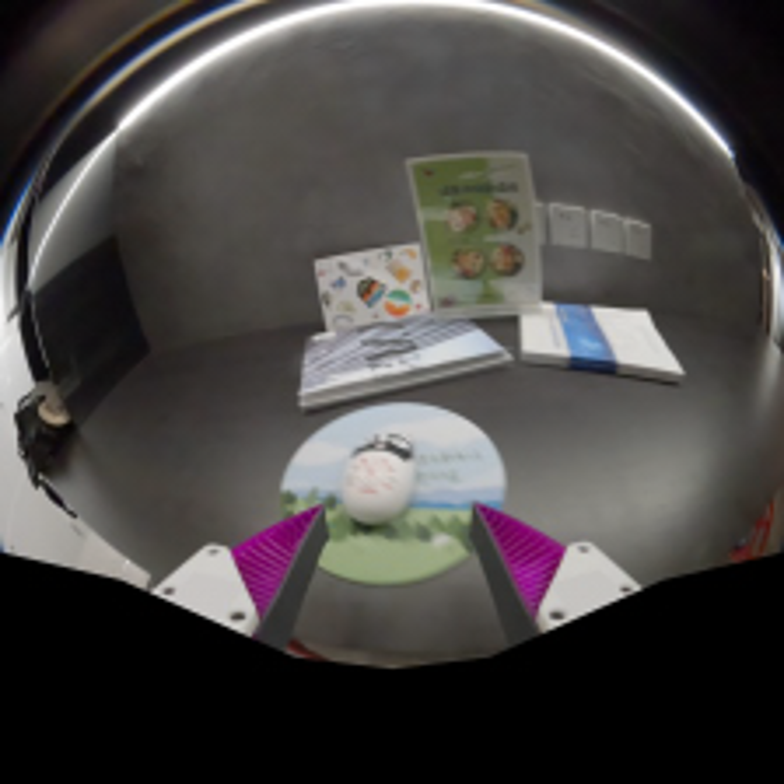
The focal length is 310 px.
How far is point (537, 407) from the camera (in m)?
0.344
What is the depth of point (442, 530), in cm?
23.2
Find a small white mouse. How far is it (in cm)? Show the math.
Position in the image: (379, 474)
Edge pixels: (344, 479), (414, 479)
Span in the image = 414 - 344 = 70 px
True span ≈ 5.9 cm
Depth = focal length * true span / span in the image = 310 * 5.9 / 70 = 26.1 cm
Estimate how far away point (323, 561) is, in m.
0.218
